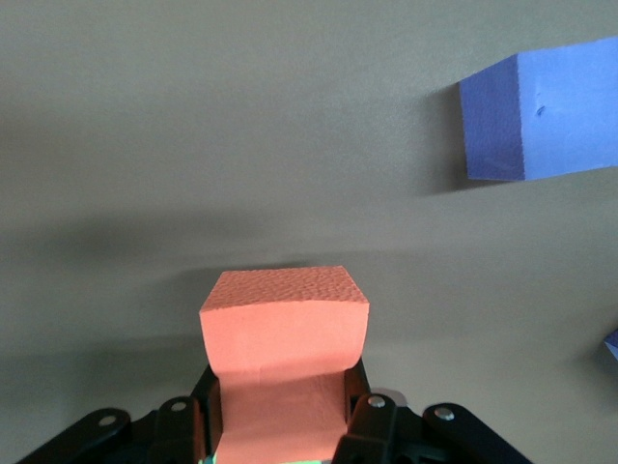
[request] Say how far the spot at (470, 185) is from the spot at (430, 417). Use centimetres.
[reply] about 17.2 centimetres
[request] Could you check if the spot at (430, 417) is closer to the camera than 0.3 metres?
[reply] yes
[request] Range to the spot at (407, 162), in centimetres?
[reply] about 23.5 centimetres
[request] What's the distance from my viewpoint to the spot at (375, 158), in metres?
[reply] about 0.234 metres
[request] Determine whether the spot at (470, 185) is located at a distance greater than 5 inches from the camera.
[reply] yes
